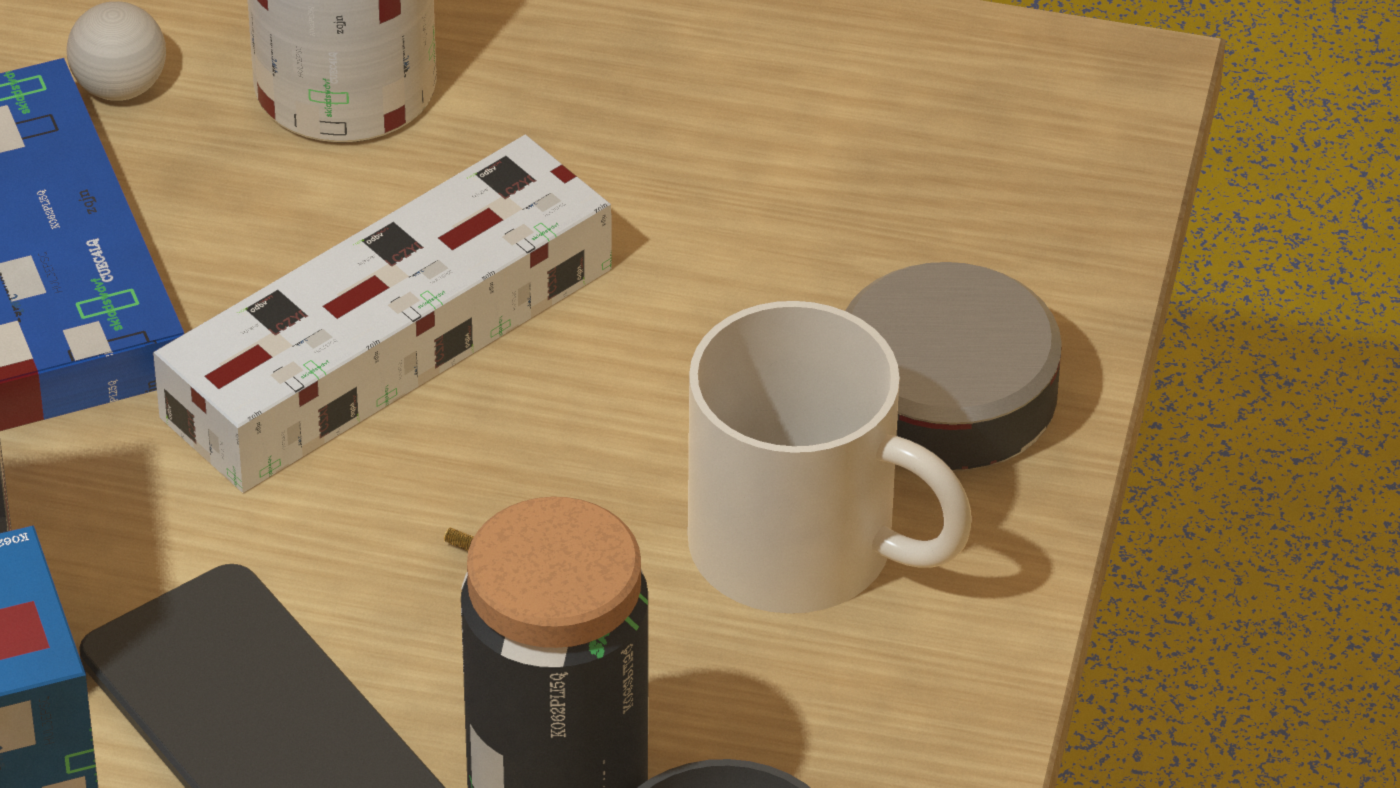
estimated depth of point (16, 207): 2.09 metres
camera depth of the box @ (382, 312): 2.04 metres
Euclidean distance the ball @ (116, 50) to the jar @ (555, 649): 0.43 metres
spatial distance point (67, 392) to the box @ (382, 312): 0.12 metres
the mug @ (803, 497) distance from viewpoint: 1.94 metres
estimated depth of the ball @ (116, 50): 2.14 metres
d(the mug @ (803, 497), point (616, 682)): 0.13 metres
depth of the jar @ (555, 649): 1.82 metres
